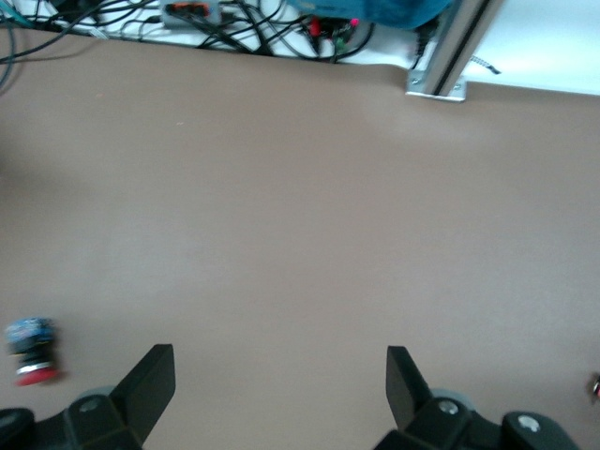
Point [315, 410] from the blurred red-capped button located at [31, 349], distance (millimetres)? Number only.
355
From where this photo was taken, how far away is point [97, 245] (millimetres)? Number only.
492
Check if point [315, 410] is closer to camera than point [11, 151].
yes
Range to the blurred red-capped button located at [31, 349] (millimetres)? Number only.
442
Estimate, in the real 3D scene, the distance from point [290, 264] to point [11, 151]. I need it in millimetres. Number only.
447
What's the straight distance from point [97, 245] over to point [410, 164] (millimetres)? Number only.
441
